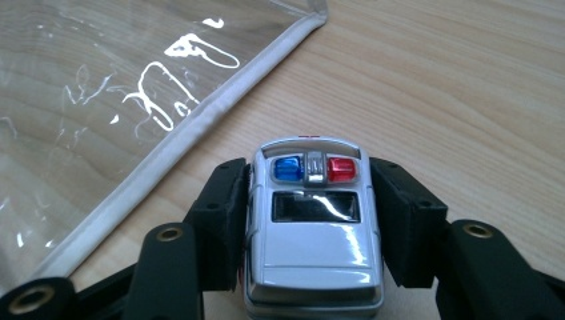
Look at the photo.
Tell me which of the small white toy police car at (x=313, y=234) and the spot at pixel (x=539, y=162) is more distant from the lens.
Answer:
The spot at pixel (x=539, y=162).
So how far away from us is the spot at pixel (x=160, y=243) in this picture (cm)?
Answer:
6.0 cm.
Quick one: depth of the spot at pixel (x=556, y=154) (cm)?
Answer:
12.8 cm.
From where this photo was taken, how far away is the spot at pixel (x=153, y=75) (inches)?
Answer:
6.2 in.
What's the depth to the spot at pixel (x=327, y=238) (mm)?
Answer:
71 mm.
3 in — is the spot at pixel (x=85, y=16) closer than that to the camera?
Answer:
Nope.
